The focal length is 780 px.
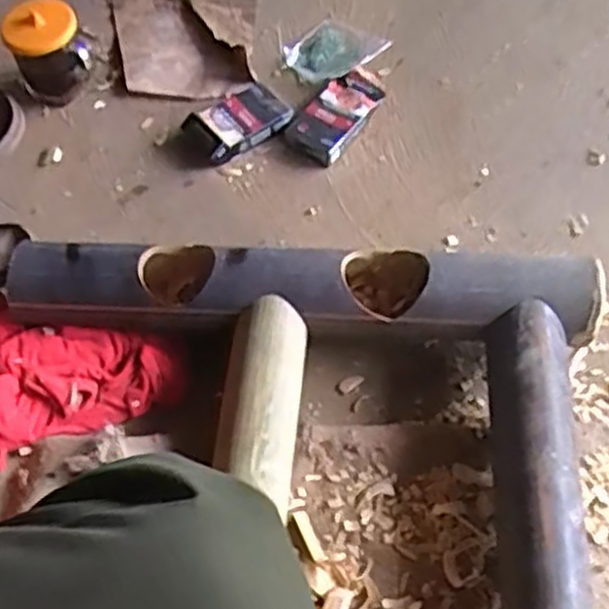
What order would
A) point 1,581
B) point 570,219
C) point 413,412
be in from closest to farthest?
point 1,581
point 413,412
point 570,219

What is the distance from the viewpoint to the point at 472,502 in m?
0.623

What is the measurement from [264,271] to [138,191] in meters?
0.218

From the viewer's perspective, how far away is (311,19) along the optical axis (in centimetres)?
90.5

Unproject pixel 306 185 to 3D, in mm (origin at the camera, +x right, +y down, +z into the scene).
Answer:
(1, -121, 802)

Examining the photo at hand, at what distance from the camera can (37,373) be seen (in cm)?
65.0

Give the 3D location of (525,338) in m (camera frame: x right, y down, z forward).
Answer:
(0.171, 0.027, 0.614)

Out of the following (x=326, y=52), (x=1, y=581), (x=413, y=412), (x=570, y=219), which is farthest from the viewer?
(x=326, y=52)

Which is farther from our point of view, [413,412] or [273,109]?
[273,109]

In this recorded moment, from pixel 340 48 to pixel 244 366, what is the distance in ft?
1.412

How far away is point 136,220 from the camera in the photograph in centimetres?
77.5

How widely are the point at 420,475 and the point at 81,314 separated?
316mm

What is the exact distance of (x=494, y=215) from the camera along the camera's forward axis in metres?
0.779

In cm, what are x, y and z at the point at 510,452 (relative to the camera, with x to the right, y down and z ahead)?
(15.3, 11.1, 58.9)

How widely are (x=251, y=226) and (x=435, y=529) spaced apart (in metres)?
0.339

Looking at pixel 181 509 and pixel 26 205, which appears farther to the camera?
pixel 26 205

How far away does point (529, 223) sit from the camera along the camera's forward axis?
77.4 centimetres

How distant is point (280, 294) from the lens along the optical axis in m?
0.649

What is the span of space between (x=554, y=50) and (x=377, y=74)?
20.2 centimetres

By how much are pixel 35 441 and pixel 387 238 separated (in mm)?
379

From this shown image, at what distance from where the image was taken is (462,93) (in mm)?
868

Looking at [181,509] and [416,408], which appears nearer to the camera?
[181,509]

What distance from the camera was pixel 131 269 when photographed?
0.656 m
